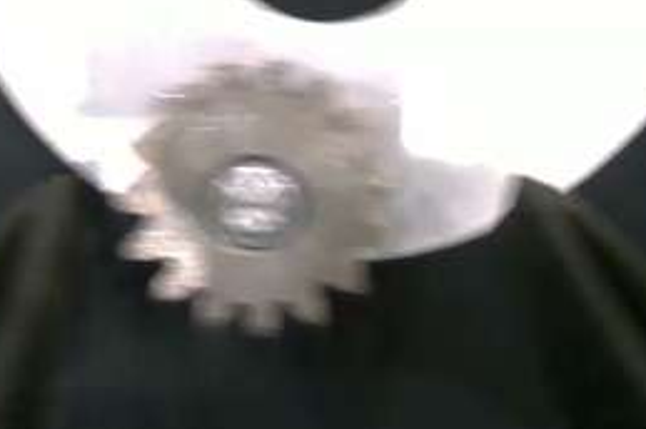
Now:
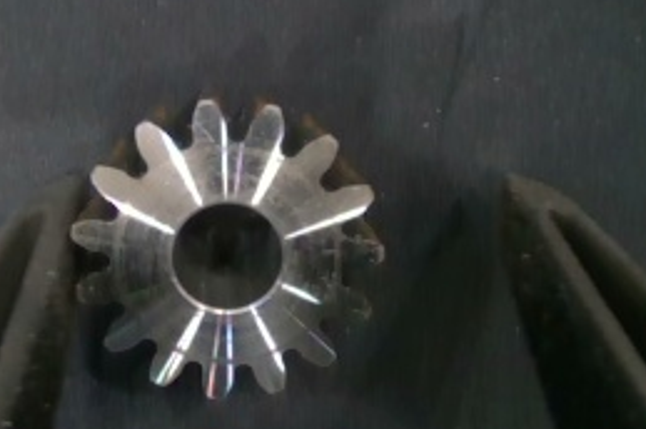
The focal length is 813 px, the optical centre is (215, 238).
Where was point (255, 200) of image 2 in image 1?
out of view
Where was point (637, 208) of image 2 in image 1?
out of view
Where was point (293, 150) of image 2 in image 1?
out of view
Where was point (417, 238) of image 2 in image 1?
out of view
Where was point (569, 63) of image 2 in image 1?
out of view
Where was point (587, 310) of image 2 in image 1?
on the gripper
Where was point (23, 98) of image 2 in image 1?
out of view
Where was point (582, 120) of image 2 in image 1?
out of view
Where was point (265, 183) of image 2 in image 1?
out of view
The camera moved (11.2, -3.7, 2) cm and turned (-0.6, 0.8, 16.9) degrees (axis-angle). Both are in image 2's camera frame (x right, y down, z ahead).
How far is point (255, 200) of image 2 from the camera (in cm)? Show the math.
In image 1: out of view, so can't triangulate
Estimated depth ≈ 10.2 cm
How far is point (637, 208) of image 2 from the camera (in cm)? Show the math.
In image 1: out of view, so can't triangulate
Estimated depth ≈ 13.1 cm
